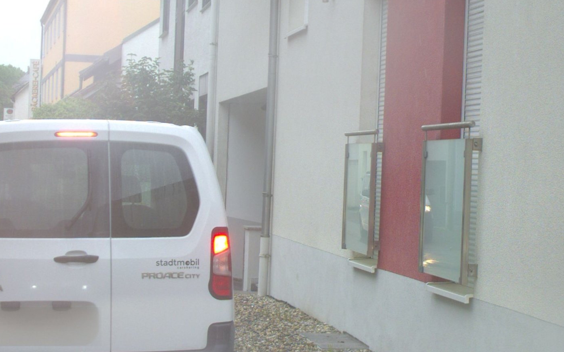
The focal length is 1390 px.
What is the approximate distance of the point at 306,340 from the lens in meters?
12.4

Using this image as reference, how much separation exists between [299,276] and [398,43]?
481cm

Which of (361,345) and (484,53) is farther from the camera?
(361,345)

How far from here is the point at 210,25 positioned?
84.0ft

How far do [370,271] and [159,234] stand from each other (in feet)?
14.4

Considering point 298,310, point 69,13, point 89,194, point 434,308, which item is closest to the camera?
point 89,194

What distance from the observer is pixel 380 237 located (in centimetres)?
1130

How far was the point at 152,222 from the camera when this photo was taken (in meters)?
7.69

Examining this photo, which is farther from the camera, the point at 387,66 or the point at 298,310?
the point at 298,310

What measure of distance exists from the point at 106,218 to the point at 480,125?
3166mm

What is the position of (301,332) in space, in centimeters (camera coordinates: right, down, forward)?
(18, 145, 1294)

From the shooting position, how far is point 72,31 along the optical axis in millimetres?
62657

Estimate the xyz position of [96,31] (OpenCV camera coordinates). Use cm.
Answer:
(-758, -587, 5661)

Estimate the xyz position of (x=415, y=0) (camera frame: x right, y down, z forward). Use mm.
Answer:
(1053, -1378, 10925)

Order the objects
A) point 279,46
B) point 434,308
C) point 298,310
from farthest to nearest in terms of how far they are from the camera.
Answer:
point 279,46 → point 298,310 → point 434,308

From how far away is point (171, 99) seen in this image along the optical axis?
23098 mm

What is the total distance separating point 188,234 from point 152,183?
13.8 inches

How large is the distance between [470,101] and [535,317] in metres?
2.23

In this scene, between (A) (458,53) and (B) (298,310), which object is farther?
(B) (298,310)

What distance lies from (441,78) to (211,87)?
15603mm

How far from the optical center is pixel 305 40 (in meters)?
15.8

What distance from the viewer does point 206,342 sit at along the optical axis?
25.4 ft

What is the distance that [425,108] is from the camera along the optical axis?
1050 cm
